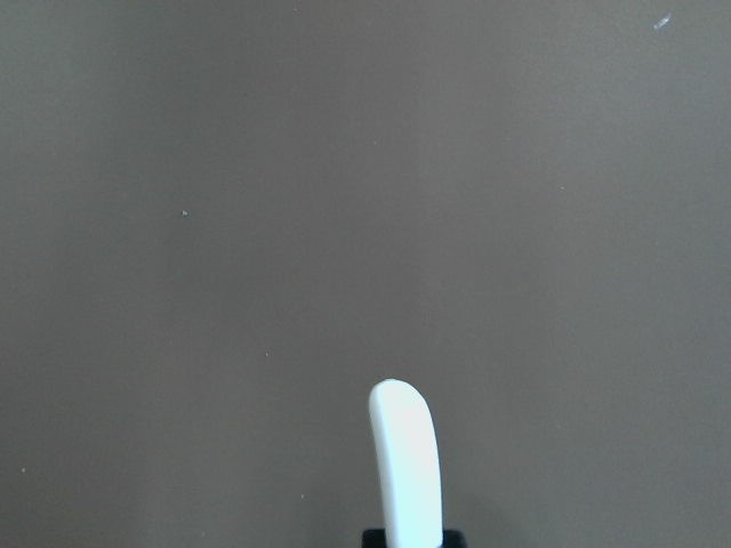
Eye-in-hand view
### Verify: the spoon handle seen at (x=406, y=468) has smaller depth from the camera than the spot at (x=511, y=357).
yep

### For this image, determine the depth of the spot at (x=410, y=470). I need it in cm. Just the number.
14.4

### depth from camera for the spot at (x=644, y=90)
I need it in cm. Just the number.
27.4

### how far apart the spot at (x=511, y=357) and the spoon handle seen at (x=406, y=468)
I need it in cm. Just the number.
13.8

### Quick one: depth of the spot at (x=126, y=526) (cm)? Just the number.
28.9

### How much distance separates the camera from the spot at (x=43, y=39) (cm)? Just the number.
34.5

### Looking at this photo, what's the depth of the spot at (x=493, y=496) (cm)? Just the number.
25.9

